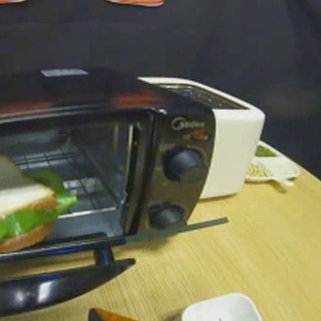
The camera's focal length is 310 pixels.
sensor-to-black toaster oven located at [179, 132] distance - 24.7 cm
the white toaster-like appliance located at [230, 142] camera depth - 41.4 cm
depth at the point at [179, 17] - 71.9 cm
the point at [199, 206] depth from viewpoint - 45.7 cm
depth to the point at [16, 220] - 23.9 cm
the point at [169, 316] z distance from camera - 27.7 cm
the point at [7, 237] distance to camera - 23.4 cm
